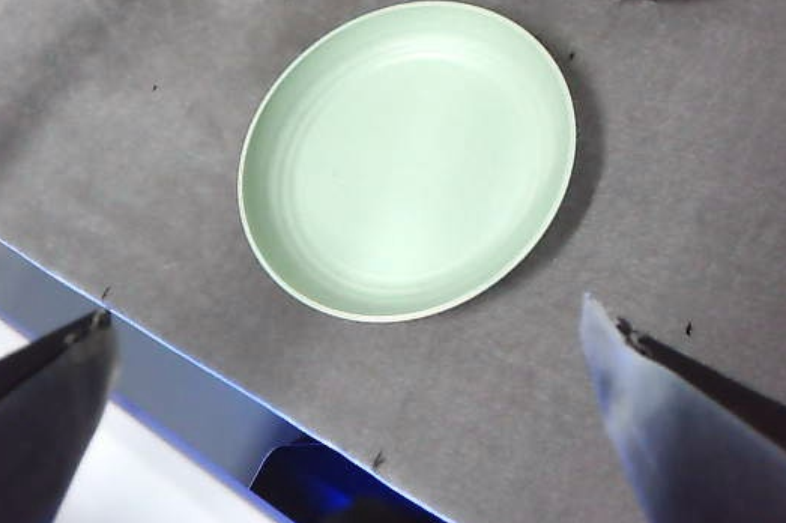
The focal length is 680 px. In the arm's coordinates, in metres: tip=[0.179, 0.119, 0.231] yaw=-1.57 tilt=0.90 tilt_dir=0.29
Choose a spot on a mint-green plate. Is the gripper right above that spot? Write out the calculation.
Mint-green plate: at (409, 154)
Where the gripper would land: (510, 460)
Offset right in the picture ≈ -0.041 m
Offset up in the picture ≈ 0.167 m
Picture right, in the arm's axes = (cos(yaw), sin(yaw)) = (cos(-1.57), sin(-1.57)) = (0.001, -1.000)
Picture up, in the arm's axes = (-sin(yaw), cos(yaw)) = (1.000, 0.001)
Move = offset right × picture right + offset up × picture up = -0.041 × (0.001, -1.000) + 0.167 × (1.000, 0.001) = (0.167, 0.041) m
New position = tip + move = (0.179, 0.119) + (0.167, 0.041) = (0.346, 0.160) m
Distance to move = √(0.167² + 0.041²) = 0.172 m
Lined up (within 0.02 m)? 0.172 ≥ 0.02, so no
